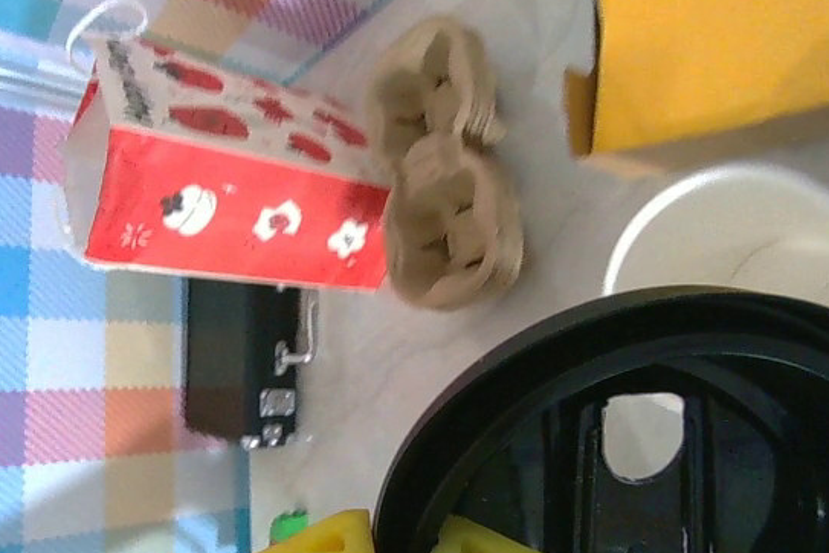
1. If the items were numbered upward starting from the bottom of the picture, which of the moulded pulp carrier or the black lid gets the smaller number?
the black lid
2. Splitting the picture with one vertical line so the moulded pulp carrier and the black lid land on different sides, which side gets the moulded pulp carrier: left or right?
left
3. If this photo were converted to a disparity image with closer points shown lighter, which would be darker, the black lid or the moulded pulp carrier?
the moulded pulp carrier
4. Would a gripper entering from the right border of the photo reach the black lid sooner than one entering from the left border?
yes
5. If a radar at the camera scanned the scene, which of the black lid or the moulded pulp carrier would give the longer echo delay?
the moulded pulp carrier
